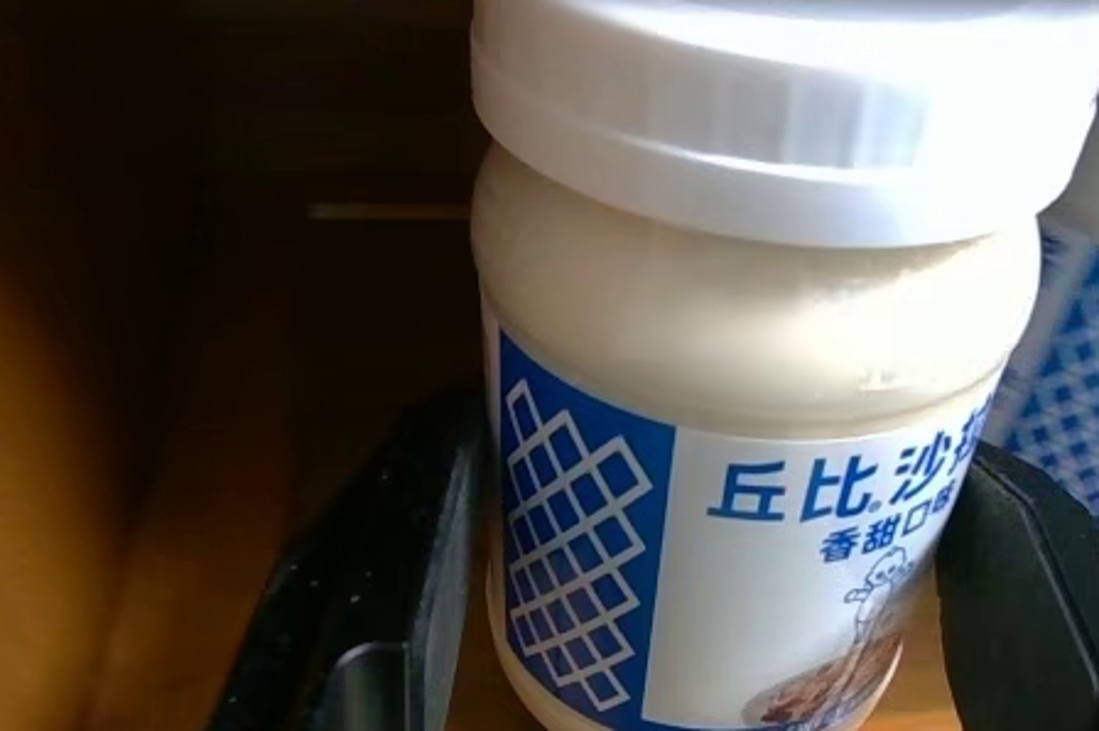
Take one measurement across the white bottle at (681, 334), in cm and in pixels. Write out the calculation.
Real size ≈ 4.5 cm
Edge pixels: (489, 334), (1019, 334)
Size in pixels = 1019 − 489 = 530 px
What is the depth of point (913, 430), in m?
0.079
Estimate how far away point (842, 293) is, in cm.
7.1
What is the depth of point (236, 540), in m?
0.144
